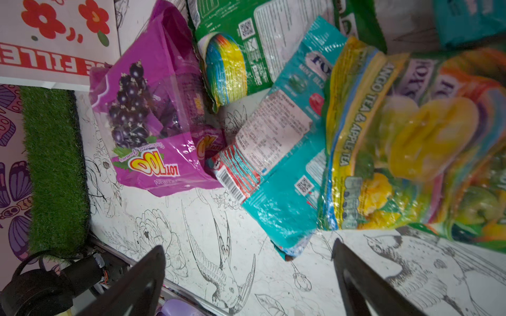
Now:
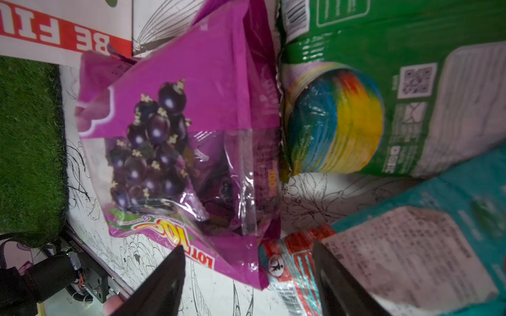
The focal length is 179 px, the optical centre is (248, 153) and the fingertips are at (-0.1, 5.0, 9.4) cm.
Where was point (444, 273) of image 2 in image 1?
[285, 120]
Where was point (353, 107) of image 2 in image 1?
[226, 51]
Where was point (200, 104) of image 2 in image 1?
[150, 69]
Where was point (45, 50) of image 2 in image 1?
[69, 76]
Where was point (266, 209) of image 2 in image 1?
[197, 121]
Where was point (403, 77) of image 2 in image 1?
[240, 28]
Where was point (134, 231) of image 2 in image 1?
[133, 173]
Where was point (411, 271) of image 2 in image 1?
[271, 125]
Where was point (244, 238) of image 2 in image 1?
[185, 136]
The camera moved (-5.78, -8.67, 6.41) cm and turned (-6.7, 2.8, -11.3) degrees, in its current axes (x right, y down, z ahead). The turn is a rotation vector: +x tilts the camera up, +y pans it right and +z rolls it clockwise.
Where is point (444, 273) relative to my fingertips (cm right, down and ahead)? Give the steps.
Same point in image 1: (285, 120)
Lens distortion: small
Without the rotation = (285, 120) rotated by (6.7, -2.8, 11.3) degrees = (285, 106)
Parallax in y = 106 − 273 = -167 px
Pixels from centre = 106 − 153 = -47 px
Depth = (focal length × move down − pixels from centre × move ahead) / parallax = (179 × (-8.67) − (-47) × 6.41) / (-167) = (-1551.93 − (-301.27)) / (-167) = -1250.66 / (-167) = 7.5 cm
Right of the camera ≈ 8.2 cm
Down from the camera ≈ 4.7 cm
Offset = (right, down, depth) − fingertips = (8.2, 4.7, 7.5) − (-0.1, 5.0, 9.4) = (8.3, -0.3, -1.9) cm
Would the fingertips close on that exact spot? no
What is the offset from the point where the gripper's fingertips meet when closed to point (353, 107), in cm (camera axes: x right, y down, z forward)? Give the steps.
Same point in image 1: (226, 51)
Lens distortion: small
Without the rotation = (226, 51) rotated by (6.7, -2.8, 11.3) degrees = (239, 17)
Parallax in x = 239 − 353 = -114 px
Pixels from centre = 239 − 248 = -9 px
Depth = (focal length × move right − pixels from centre × move ahead) / parallax = (179 × (-5.78) − (-9) × 6.41) / (-114) = (-1034.62 − (-57.69)) / (-114) = -976.93 / (-114) = 8.6 cm
Right of the camera = (x − centre x) × depth / focal length = (353 − 248) × 8.6 / 179 = 5.0 cm
Down from the camera = (y − centre y) × depth / focal length = (107 − 153) × 8.6 / 179 = -2.2 cm
Offset = (right, down, depth) − fingertips = (5.0, -2.2, 8.6) − (-0.1, 5.0, 9.4) = (5.1, -7.2, -0.8) cm
Would the fingertips close on that exact spot? no
